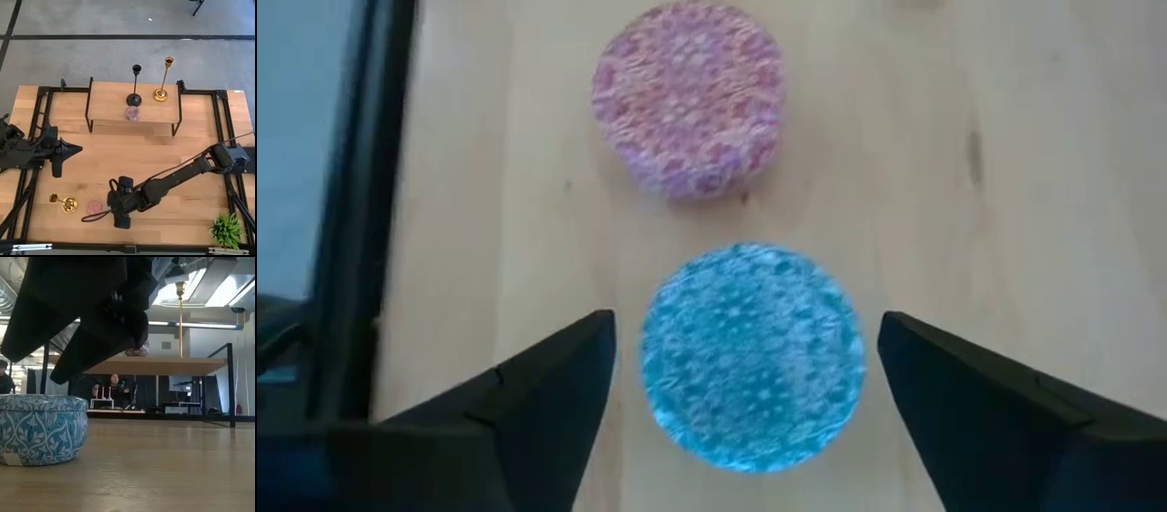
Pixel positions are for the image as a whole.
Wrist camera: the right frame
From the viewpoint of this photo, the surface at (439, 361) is 6.8 inches away.
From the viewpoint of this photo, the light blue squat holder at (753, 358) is 4.3 inches away.
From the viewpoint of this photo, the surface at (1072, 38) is 7.1 inches away.
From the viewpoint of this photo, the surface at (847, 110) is 7.1 inches away.
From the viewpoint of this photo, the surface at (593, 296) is 6.8 inches away.
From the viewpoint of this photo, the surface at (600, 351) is 3.7 inches away.
